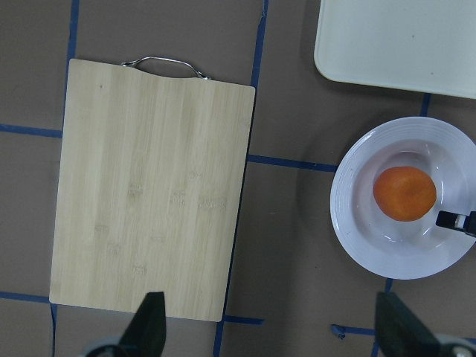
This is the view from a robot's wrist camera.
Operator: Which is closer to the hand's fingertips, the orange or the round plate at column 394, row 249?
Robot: orange
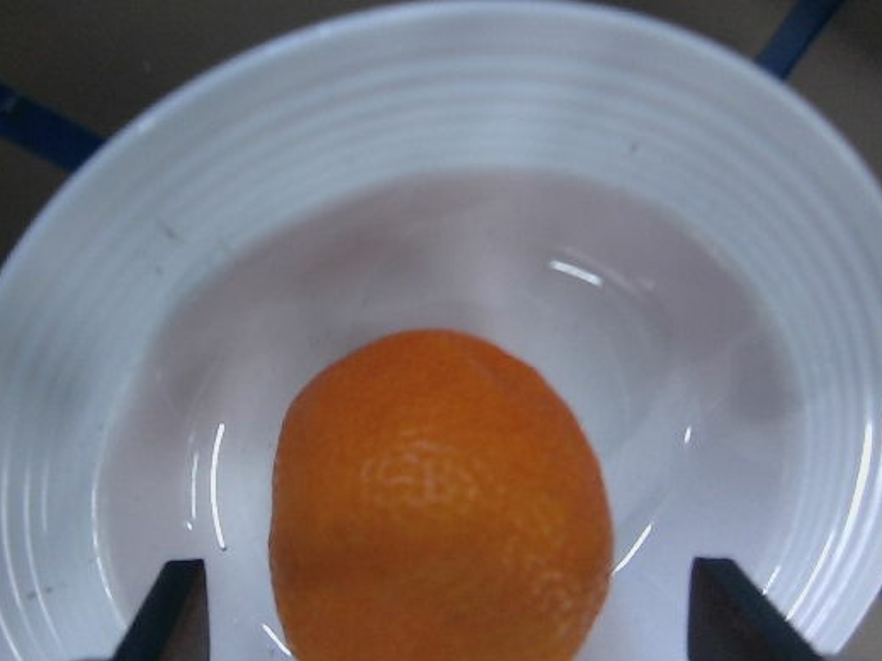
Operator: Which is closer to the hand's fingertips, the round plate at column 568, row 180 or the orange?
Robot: orange
